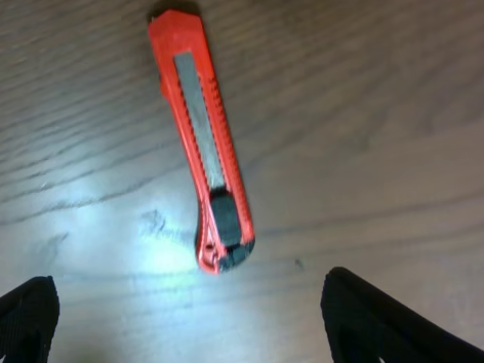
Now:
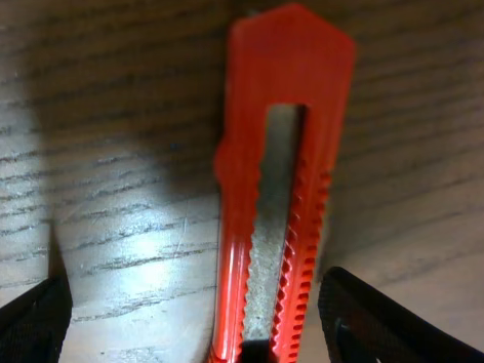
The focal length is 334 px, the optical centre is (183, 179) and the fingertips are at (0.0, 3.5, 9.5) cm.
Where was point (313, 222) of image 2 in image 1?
[216, 106]
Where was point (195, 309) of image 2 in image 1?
[176, 180]
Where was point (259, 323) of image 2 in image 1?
[215, 175]
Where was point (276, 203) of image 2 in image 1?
[196, 101]
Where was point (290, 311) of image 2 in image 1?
[226, 160]
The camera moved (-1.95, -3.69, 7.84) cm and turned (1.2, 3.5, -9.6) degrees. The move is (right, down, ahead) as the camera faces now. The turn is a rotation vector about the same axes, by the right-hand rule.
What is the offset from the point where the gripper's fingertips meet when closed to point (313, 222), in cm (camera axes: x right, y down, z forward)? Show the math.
Match in image 1: (216, 106)
Lens distortion: small
Without the rotation = (216, 106) rotated by (-1.2, -3.5, 9.6) degrees = (206, 118)
Disparity in x = 206 - 313 = -107 px
Pixels from centre = 206 - 183 = 23 px
Depth = (focal length × move right - pixels from centre × move ahead) / disparity = (334 × (-1.95) - 23 × 7.84) / (-107) = (-651.3 - 180.32) / (-107) = -831.62 / (-107) = 7.8 cm
Right of the camera = (x - centre x) × depth / focal length = (313 - 183) × 7.8 / 334 = 3.0 cm
Down from the camera = (y - centre y) × depth / focal length = (222 - 179) × 7.8 / 334 = 1.0 cm
Offset = (right, down, depth) - fingertips = (3.0, 1.0, 7.8) - (0.0, 3.5, 9.5) = (3.0, -2.5, -1.7) cm
Would the fingertips close on that exact spot? no
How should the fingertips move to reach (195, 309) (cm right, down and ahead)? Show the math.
Match in image 1: (176, 180)
Lens distortion: small
Without the rotation = (176, 180) rotated by (-1.2, -3.5, 9.6) degrees = (155, 184)
Disparity in y = 184 - 309 = -125 px
Pixels from centre = 184 - 179 = 5 px
Depth = (focal length × move down - pixels from centre × move ahead) / disparity = (334 × (-3.69) - 5 × 7.84) / (-125) = (-1232.46 - 39.2) / (-125) = -1271.66 / (-125) = 10.2 cm
Right of the camera = (x - centre x) × depth / focal length = (195 - 183) × 10.2 / 334 = 0.4 cm
Down from the camera = (y - centre y) × depth / focal length = (309 - 179) × 10.2 / 334 = 4.0 cm
Offset = (right, down, depth) - fingertips = (0.4, 4.0, 10.2) - (0.0, 3.5, 9.5) = (0.4, 0.5, 0.7) cm
Would the fingertips close on that exact spot? yes
